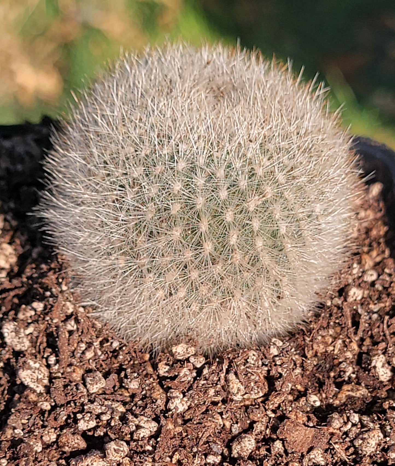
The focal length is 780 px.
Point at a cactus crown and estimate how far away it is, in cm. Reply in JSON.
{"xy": [201, 198], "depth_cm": 13.4}
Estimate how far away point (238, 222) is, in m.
0.14
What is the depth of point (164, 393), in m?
0.15
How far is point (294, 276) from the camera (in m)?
0.14
